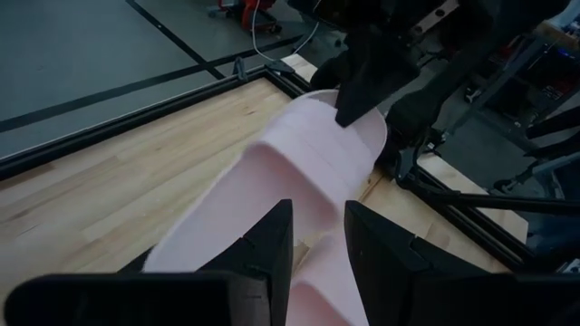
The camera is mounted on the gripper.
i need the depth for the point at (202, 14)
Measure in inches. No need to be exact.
108 in
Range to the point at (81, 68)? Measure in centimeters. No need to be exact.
186 cm
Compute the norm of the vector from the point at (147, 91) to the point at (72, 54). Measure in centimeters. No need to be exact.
56 cm
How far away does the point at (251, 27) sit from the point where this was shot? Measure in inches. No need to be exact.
107 in
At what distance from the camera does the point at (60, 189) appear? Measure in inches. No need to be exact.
17 in
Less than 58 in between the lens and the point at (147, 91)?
no
